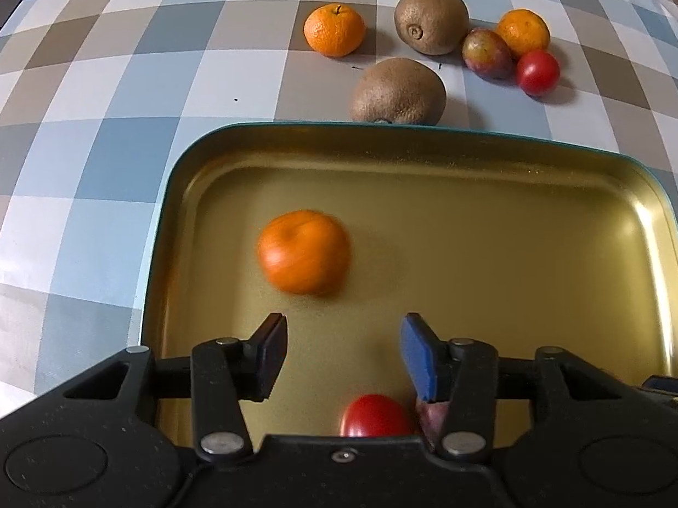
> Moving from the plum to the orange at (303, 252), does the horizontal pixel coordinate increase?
no
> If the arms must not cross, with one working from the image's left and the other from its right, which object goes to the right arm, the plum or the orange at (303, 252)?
the plum
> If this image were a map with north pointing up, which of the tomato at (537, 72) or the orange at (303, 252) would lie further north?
the tomato
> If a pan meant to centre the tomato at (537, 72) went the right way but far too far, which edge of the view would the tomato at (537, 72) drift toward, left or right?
left
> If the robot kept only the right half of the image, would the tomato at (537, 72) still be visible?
yes
